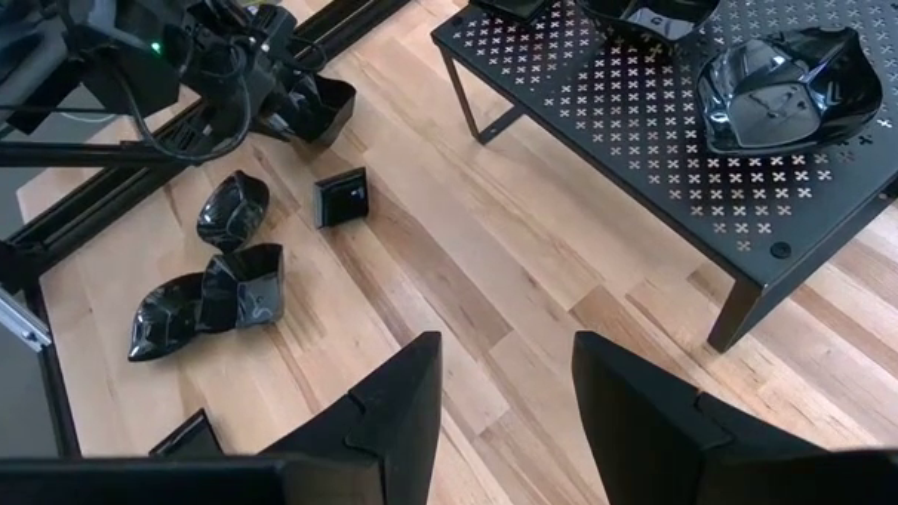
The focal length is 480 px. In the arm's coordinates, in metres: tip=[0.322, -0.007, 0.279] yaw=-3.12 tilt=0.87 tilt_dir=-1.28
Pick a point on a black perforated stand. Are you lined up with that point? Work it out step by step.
Black perforated stand: at (766, 212)
Going straight down, the gripper lands at: (603, 461)
Error right in the picture ~ 0.113 m
Error up in the picture ~ 0.116 m
Picture right, in the arm's axes = (cos(yaw), sin(yaw)) = (cos(-3.12), sin(-3.12)) = (-1.000, -0.022)
Picture up, in the arm's axes = (-sin(yaw), cos(yaw)) = (0.022, -1.000)
Move = error right * picture right + error up * picture up = 0.113 * (-1.000, -0.022) + 0.116 * (0.022, -1.000) = (-0.110, -0.118) m
Goal = tip + move = (0.322, -0.007) + (-0.110, -0.118) = (0.212, -0.125) m
Length of the move = sqrt((-0.110)**2 + (-0.118)**2) = 0.161 m
Lined up (within 0.02 m)? 0.161 >= 0.02, so no
